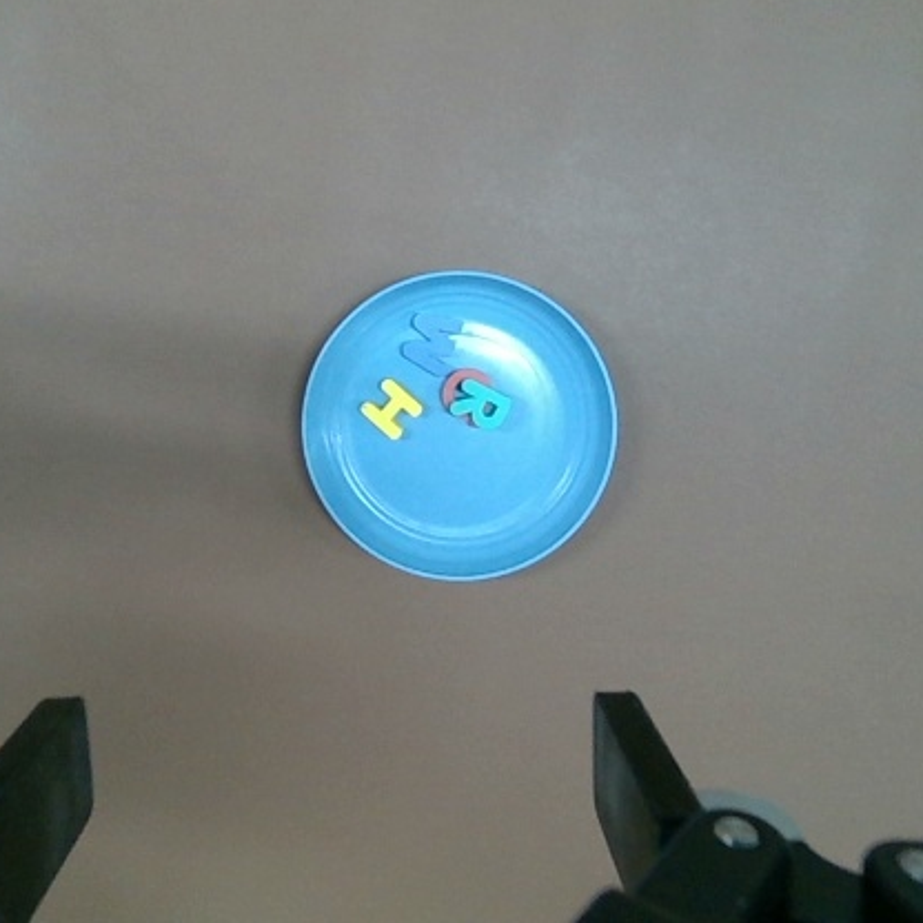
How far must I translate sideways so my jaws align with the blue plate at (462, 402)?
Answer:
Right: 55 mm.
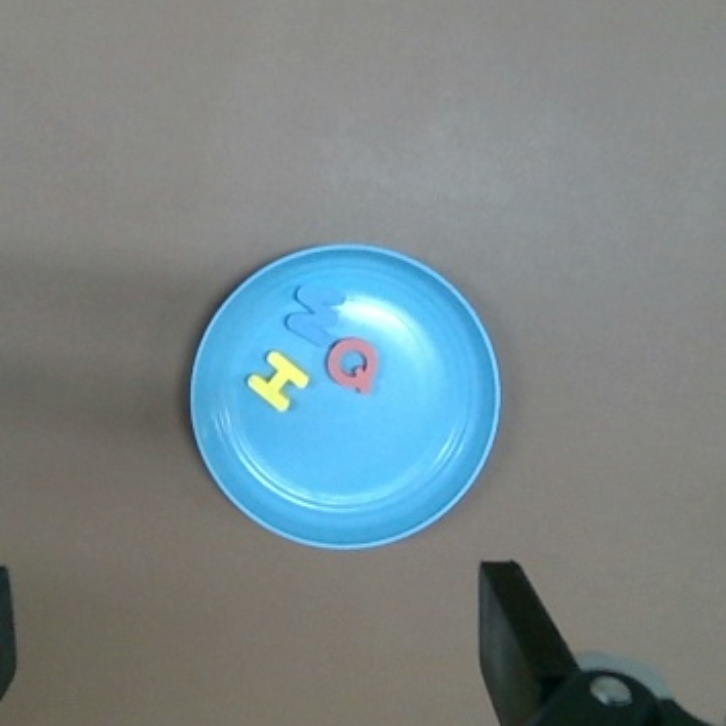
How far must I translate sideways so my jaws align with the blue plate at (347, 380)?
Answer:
Right: 45 mm.
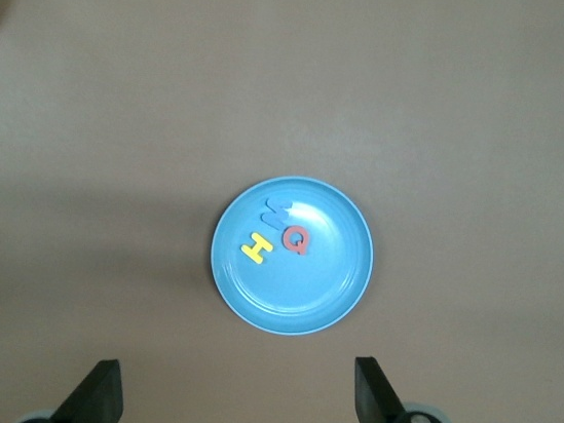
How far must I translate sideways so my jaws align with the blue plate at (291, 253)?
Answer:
Right: 47 mm.
